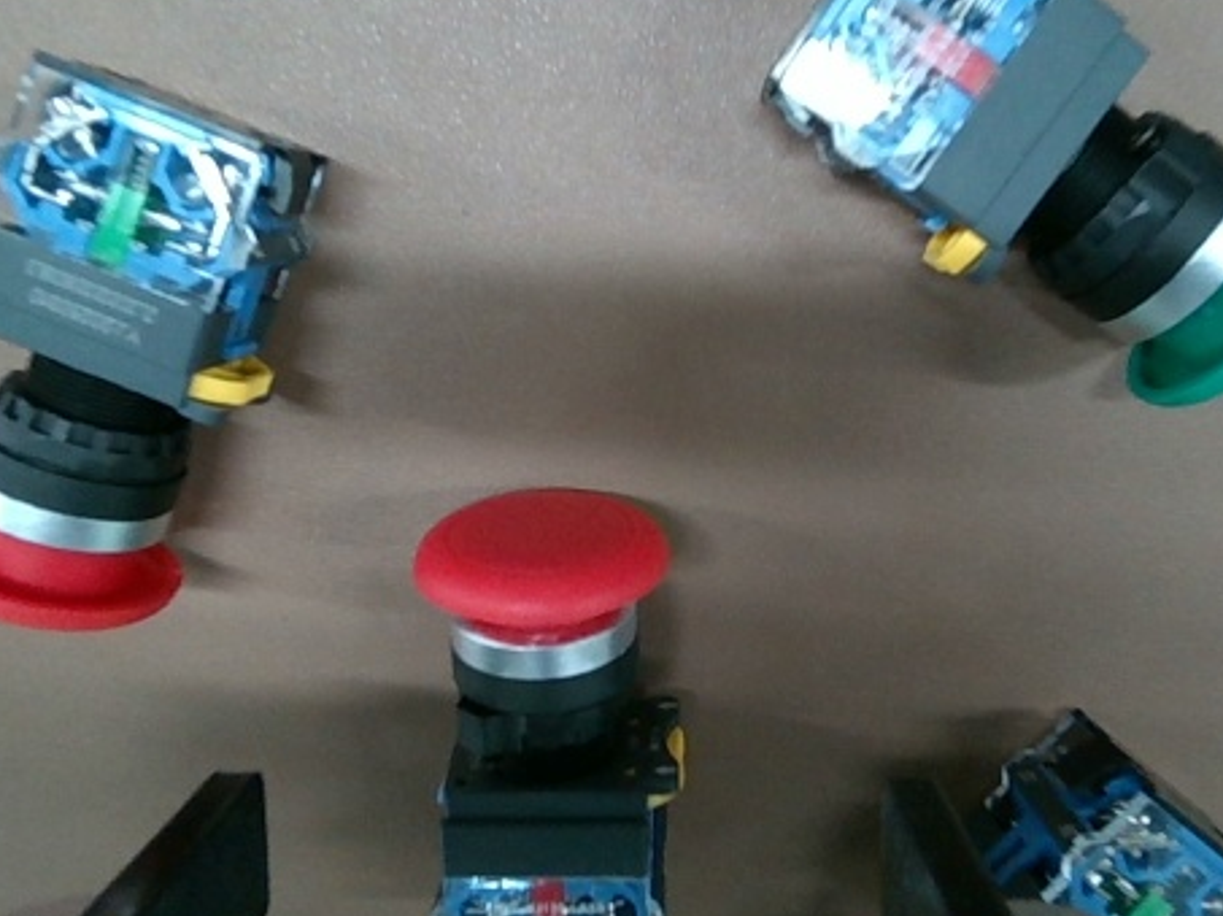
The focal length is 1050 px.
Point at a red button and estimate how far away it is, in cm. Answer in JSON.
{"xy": [554, 560], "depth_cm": 15.5}
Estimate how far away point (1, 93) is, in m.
0.164
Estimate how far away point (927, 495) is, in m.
0.177
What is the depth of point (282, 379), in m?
0.174
